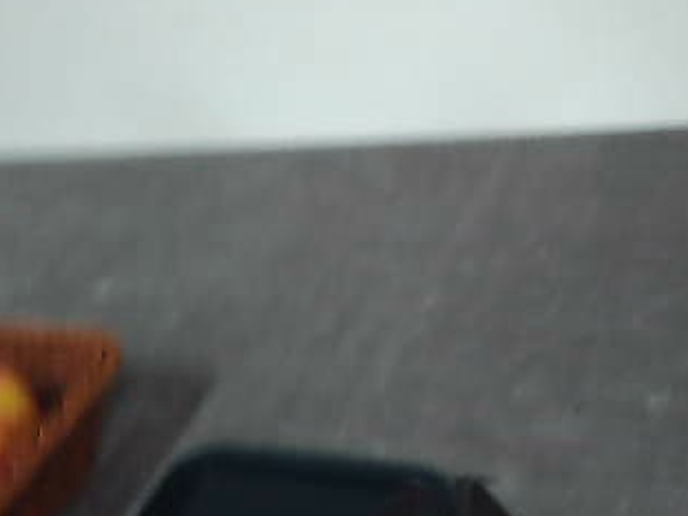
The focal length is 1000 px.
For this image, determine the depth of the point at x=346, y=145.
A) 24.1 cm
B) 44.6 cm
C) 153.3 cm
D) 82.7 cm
D)
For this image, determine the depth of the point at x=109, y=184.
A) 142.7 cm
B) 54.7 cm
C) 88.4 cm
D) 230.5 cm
C)
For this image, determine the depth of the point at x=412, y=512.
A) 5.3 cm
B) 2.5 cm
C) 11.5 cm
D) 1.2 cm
C)
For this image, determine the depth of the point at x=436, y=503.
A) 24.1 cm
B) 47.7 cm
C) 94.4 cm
B)
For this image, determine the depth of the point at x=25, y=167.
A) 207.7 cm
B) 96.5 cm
B)
